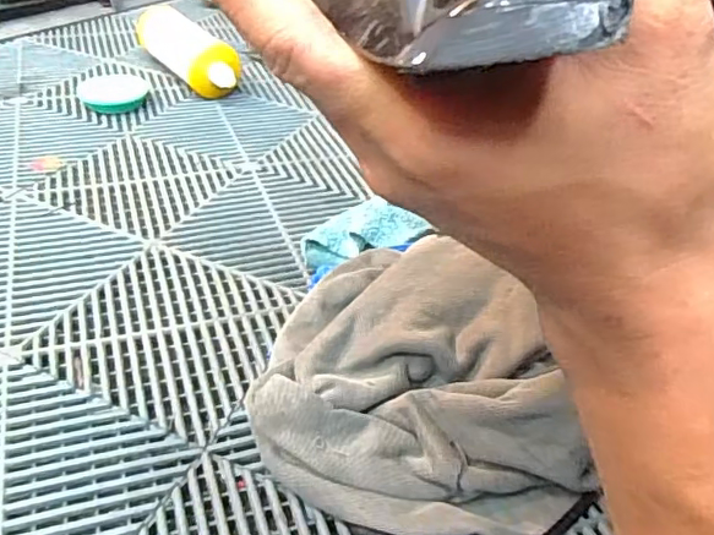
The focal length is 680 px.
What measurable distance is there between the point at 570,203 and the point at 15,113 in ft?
3.12

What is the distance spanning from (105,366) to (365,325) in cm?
22.5

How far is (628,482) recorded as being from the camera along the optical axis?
0.634ft

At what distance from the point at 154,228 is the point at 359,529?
0.42m

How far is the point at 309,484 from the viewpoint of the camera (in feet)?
1.55

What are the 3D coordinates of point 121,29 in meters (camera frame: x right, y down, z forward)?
(-0.429, -0.433, 1.219)

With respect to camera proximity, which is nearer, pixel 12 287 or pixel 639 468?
pixel 639 468

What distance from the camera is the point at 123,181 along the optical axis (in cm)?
80.6

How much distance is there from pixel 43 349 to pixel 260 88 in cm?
60.6

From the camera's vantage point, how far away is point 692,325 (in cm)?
17.4

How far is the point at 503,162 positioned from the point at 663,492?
9.9 cm

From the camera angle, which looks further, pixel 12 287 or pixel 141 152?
pixel 141 152

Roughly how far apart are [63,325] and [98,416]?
0.12m

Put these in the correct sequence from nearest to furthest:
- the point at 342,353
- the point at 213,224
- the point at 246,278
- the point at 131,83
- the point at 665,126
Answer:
the point at 665,126
the point at 342,353
the point at 246,278
the point at 213,224
the point at 131,83

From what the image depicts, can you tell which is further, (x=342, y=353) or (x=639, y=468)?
(x=342, y=353)

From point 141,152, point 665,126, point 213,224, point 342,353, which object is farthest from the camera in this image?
point 141,152

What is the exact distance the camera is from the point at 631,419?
186mm

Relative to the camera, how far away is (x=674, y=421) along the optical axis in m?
0.18

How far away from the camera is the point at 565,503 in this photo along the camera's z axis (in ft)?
1.60

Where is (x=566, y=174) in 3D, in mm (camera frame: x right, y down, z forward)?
(48, -21, 159)

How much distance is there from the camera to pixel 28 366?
55.4cm

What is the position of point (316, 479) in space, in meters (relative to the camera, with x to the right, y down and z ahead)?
(-0.028, 0.145, 0.468)

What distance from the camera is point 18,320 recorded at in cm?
60.0
